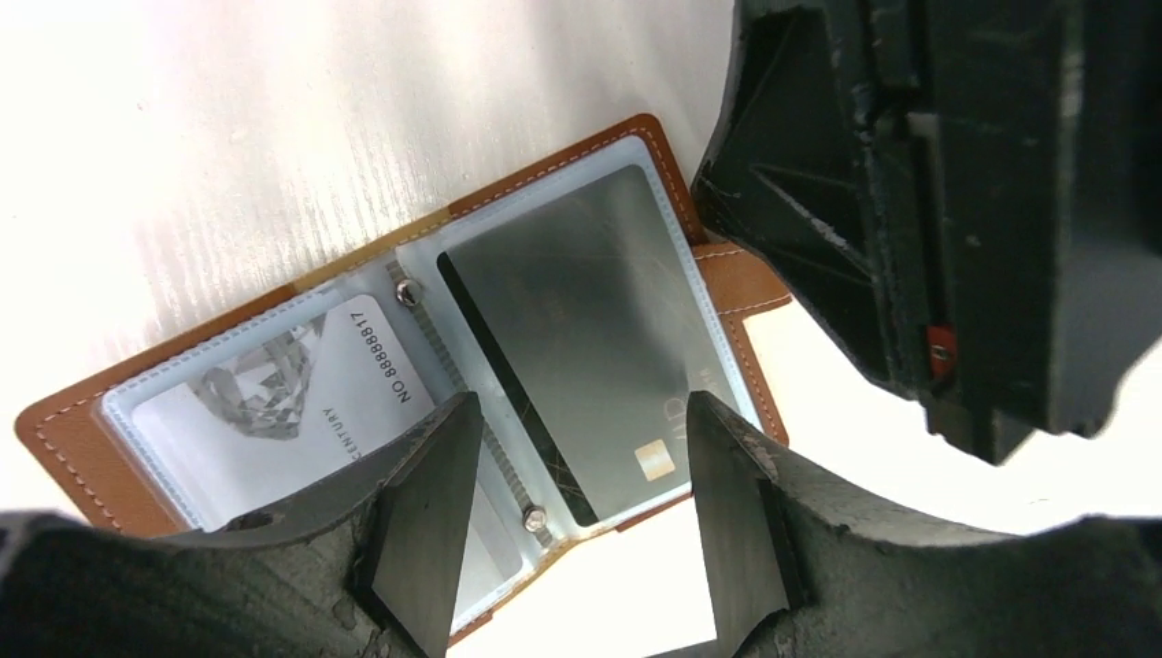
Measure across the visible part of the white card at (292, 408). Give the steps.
Real size ≈ 6.7 cm
Endpoints: (167, 473), (404, 352)
Size in pixels = sqrt((404 - 167)^2 + (473 - 352)^2) = 266 px
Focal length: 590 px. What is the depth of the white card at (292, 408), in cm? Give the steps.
Distance from the camera = focal length * real size / size in pixels = 590 * 6.7 / 266 = 14.9 cm
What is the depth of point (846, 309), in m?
0.108
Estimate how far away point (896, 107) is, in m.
0.061
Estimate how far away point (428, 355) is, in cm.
15.0
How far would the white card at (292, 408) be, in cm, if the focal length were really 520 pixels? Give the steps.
Distance from the camera = focal length * real size / size in pixels = 520 * 6.7 / 266 = 13.1 cm
